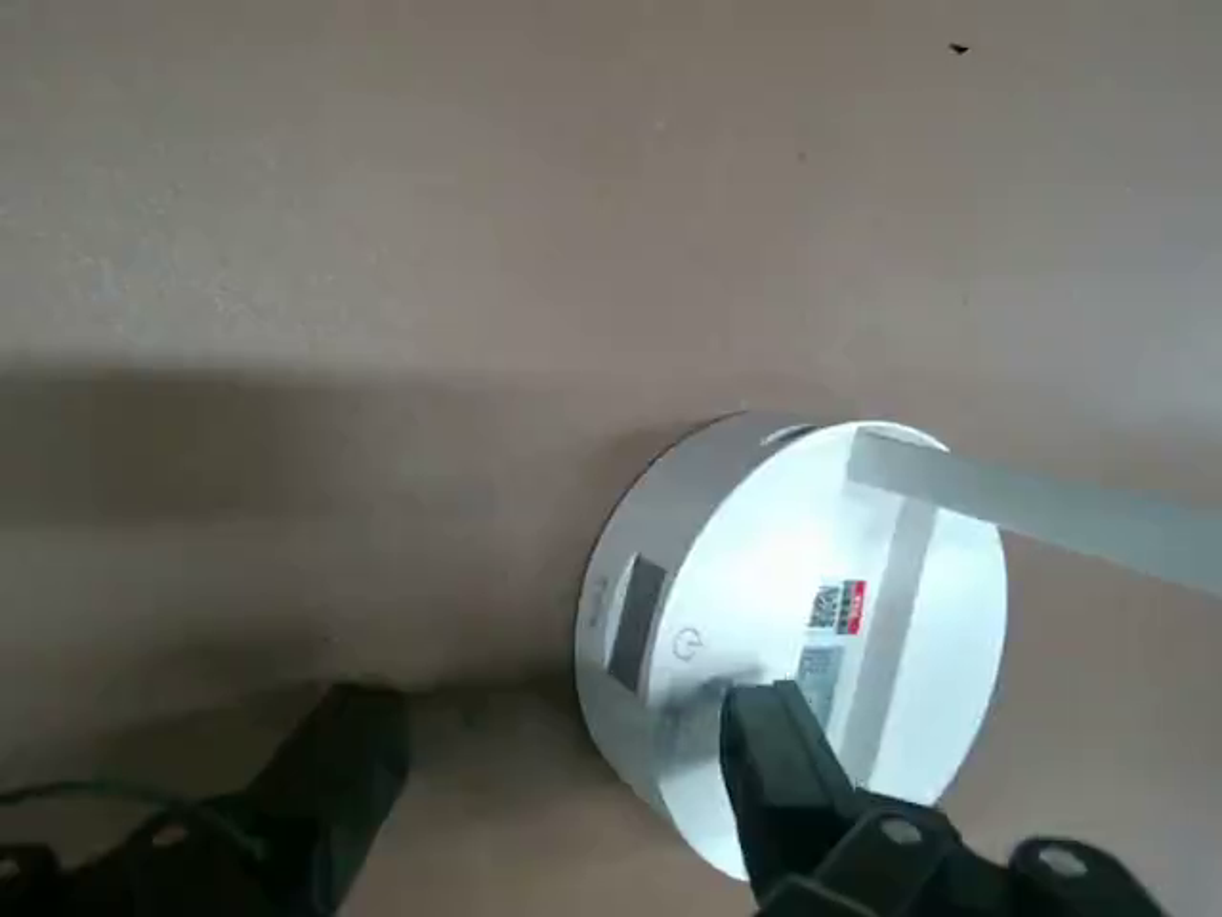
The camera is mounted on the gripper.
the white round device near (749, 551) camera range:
16.3 centimeters.
